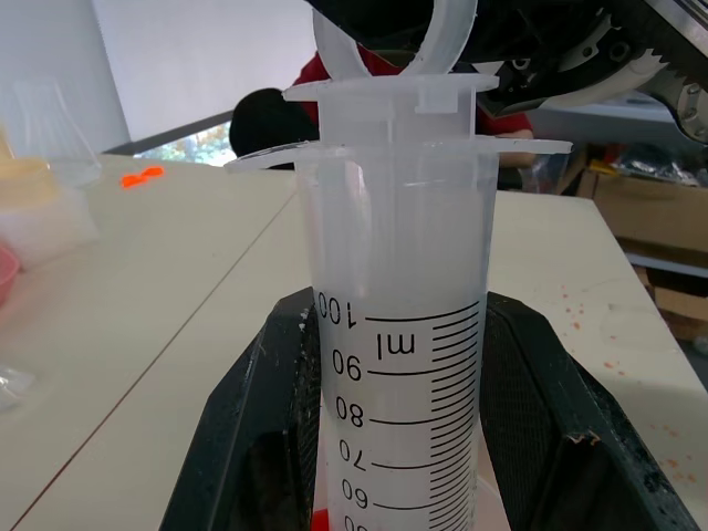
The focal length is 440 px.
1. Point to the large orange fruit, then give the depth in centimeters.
Not in the image
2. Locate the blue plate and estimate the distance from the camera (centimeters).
Can't see any blue plate
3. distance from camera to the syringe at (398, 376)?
7.7 centimeters
